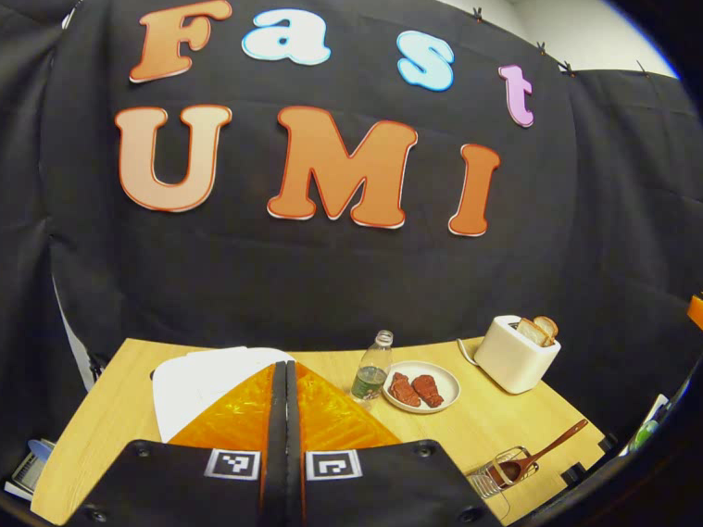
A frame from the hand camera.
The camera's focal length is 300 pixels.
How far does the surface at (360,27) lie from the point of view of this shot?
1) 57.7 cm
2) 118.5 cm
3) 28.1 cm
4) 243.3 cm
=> 1)
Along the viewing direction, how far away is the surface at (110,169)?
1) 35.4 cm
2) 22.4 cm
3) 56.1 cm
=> 3)
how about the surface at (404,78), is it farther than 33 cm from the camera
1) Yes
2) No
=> 1)
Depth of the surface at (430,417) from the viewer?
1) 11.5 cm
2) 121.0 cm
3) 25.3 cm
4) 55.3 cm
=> 4)
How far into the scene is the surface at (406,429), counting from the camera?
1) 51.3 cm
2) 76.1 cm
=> 1)
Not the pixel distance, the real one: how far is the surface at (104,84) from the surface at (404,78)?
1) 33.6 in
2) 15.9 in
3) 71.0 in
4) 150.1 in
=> 1)
